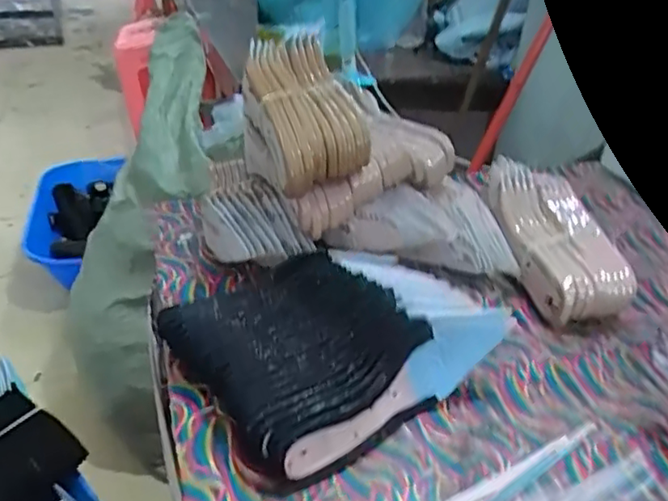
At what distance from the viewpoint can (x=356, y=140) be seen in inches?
23.95

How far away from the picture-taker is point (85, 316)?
1307mm

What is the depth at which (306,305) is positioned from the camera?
0.55 meters

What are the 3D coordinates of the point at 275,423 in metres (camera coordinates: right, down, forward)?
(-0.044, 0.131, 0.461)

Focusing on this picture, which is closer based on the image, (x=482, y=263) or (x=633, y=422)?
(x=633, y=422)

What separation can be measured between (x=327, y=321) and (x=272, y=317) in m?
0.05

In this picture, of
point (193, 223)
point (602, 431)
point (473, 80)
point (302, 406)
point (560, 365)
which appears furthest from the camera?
point (473, 80)

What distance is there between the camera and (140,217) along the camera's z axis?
1.29 metres

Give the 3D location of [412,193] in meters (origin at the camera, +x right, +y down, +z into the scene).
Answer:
(0.090, -0.065, 0.694)

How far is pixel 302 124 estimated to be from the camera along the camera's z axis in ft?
2.04

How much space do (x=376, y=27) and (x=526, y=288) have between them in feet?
3.02

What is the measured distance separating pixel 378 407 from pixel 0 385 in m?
0.88

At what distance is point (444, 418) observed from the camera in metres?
0.53

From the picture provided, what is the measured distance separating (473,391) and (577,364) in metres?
0.12

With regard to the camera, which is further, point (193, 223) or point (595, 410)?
point (193, 223)

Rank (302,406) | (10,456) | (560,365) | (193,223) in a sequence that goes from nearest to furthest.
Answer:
(302,406) < (560,365) < (193,223) < (10,456)

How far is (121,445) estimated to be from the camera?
121.0cm

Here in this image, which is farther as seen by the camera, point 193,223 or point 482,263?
point 193,223

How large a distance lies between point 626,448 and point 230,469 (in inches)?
12.95

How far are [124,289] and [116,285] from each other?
0.118ft

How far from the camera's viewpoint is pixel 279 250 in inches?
25.05

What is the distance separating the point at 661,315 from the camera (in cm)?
67.1

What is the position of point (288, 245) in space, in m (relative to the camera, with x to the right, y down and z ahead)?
(-0.049, -0.006, 0.656)
